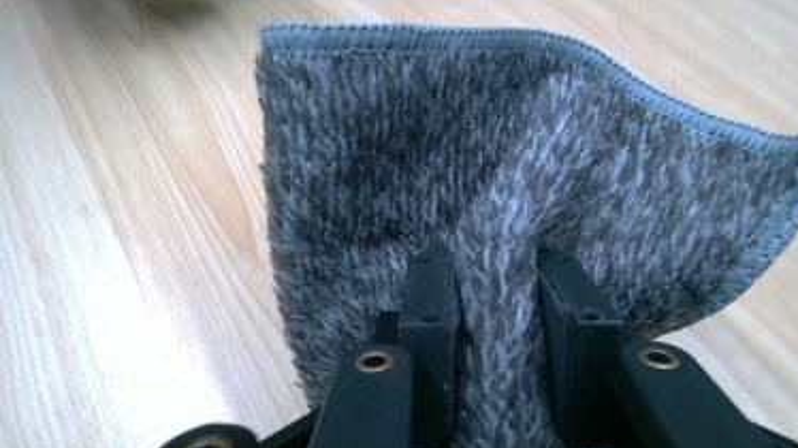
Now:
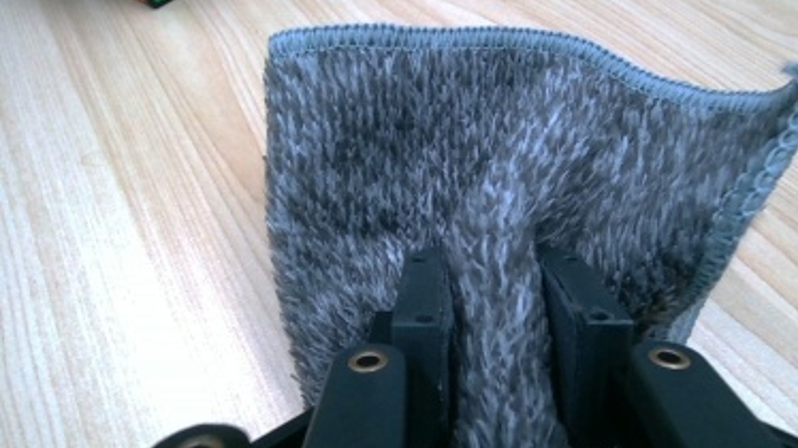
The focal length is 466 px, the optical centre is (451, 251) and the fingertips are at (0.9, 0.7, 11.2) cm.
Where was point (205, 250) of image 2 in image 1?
[194, 293]
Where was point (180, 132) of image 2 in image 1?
[171, 183]
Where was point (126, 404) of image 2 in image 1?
[123, 432]
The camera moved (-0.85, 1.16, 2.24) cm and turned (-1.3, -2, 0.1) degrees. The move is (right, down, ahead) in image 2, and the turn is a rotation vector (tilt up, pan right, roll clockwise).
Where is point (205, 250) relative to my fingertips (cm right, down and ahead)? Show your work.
Match in image 1: (194, 293)
Lens distortion: small
With the camera's turn undone = (194, 293) rotated by (1.3, 2, -0.1) degrees = (215, 282)
Parallax in y = 282 - 250 = 32 px
Pixels from centre = 282 - 251 = 31 px
Depth = (focal length × move down - pixels from centre × move ahead) / parallax = (466 × 1.16 - 31 × 2.24) / 32 = (540.56 - 69.44) / 32 = 471.12 / 32 = 14.7 cm
Right of the camera = (x - centre x) × depth / focal length = (205 - 451) × 14.7 / 466 = -7.8 cm
Down from the camera = (y - centre y) × depth / focal length = (250 - 251) × 14.7 / 466 = 0.0 cm
From the fingertips = (right, down, depth) - fingertips = (-7.8, 0.0, 14.7) - (0.9, 0.7, 11.2) = (-8.7, -0.7, 3.5) cm
Would the fingertips close on that exact spot? no
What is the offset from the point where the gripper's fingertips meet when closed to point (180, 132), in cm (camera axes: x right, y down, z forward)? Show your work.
Match in image 1: (171, 183)
Lens distortion: small
With the camera's turn undone = (171, 183) rotated by (1.3, 2, -0.1) degrees = (192, 174)
Parallax in y = 174 - 132 = 42 px
Pixels from centre = 174 - 251 = -77 px
Depth = (focal length × move down - pixels from centre × move ahead) / parallax = (466 × 1.16 - (-77) × 2.24) / 42 = (540.56 - (-172.48)) / 42 = 713.04 / 42 = 17.0 cm
Right of the camera = (x - centre x) × depth / focal length = (180 - 451) × 17.0 / 466 = -9.9 cm
Down from the camera = (y - centre y) × depth / focal length = (132 - 251) × 17.0 / 466 = -4.3 cm
From the fingertips = (right, down, depth) - fingertips = (-9.9, -4.3, 17.0) - (0.9, 0.7, 11.2) = (-10.8, -5.0, 5.8) cm
Would the fingertips close on that exact spot? no
